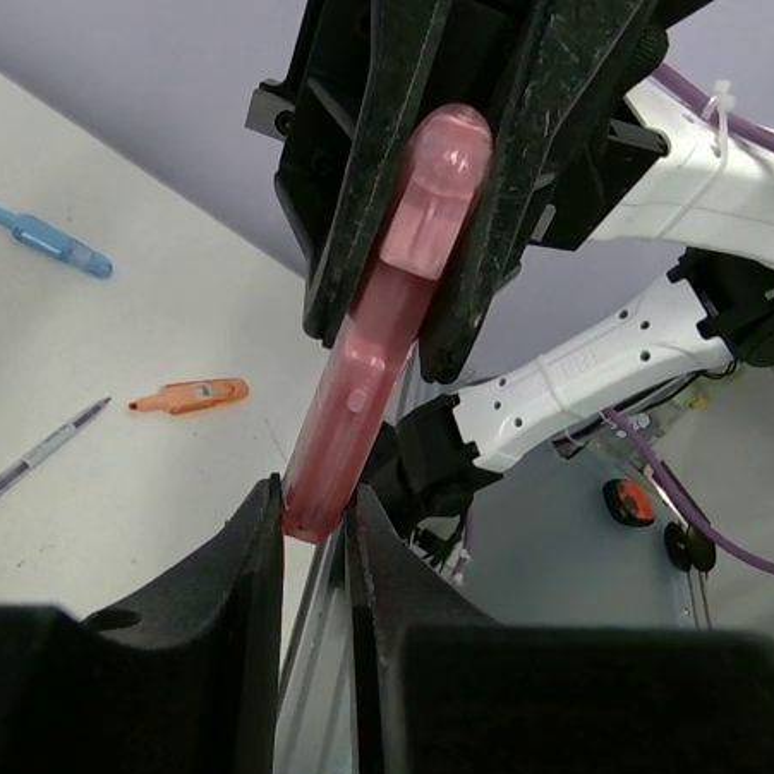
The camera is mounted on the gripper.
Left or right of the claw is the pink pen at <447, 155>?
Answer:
Right.
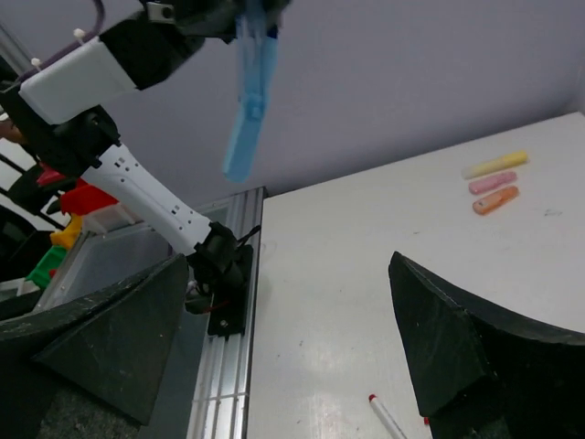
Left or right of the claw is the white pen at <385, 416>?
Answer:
Right.
